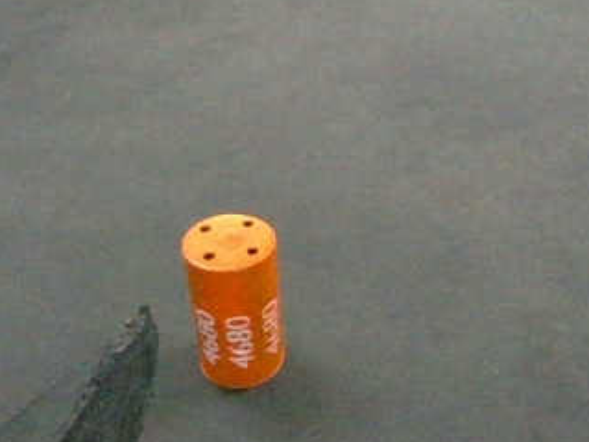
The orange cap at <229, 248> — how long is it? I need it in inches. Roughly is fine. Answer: 4in
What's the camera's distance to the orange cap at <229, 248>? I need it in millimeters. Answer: 352mm
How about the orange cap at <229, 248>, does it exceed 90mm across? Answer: No
